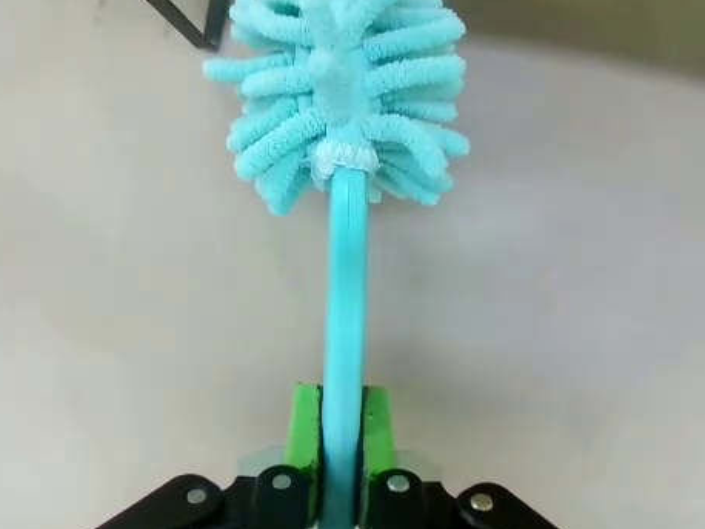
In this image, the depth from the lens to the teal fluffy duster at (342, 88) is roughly 126mm.
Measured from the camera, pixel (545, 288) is 275mm away.
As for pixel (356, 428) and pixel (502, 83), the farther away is pixel (502, 83).
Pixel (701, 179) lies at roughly 263mm from the camera.
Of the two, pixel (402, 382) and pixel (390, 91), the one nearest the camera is pixel (390, 91).
